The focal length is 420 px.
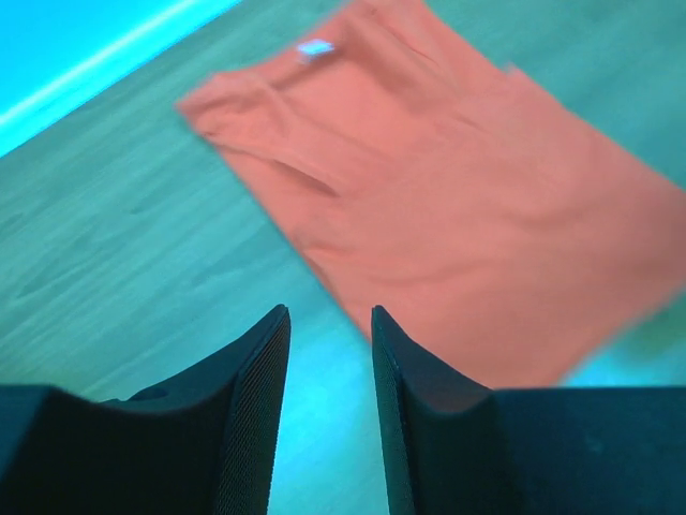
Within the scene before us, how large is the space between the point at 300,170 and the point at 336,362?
6.21 inches

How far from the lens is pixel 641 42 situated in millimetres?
368

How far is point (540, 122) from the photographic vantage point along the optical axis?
341mm

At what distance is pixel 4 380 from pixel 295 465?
0.842 feet

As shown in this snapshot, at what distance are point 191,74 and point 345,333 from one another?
0.965ft

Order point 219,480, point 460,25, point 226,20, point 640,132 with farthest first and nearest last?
point 226,20 → point 460,25 → point 640,132 → point 219,480

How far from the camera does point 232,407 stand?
0.074 m

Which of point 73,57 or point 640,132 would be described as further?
point 73,57

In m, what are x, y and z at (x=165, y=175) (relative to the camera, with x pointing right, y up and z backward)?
(-0.165, 0.081, -0.382)

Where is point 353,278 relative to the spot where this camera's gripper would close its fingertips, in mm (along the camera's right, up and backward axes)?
(11, 5, -175)

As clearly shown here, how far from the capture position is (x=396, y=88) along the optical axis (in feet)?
1.190

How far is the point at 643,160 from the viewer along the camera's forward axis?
0.341m

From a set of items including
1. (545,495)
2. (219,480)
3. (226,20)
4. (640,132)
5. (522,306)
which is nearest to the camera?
(545,495)

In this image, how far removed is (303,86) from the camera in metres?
0.381

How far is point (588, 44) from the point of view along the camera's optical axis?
373 millimetres

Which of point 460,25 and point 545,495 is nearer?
point 545,495

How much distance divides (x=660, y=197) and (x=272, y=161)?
308mm

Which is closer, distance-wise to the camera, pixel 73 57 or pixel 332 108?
pixel 332 108

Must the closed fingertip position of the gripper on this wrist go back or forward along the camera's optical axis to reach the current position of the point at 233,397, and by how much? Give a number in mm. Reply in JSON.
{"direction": "back", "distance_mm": 74}

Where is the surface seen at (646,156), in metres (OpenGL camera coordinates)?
(0.248, 0.088, -0.342)

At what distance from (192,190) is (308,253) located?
0.127 metres

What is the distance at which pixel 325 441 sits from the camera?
0.312m

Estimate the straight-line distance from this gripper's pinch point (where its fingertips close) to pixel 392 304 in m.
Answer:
0.176

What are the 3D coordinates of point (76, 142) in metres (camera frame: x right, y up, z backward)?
(-0.261, 0.117, -0.402)

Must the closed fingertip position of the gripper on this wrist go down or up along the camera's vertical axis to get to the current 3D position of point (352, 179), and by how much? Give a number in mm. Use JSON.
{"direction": "up", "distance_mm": 85}

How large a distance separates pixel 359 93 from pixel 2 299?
1.196 feet

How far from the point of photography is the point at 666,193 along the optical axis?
12.56 inches
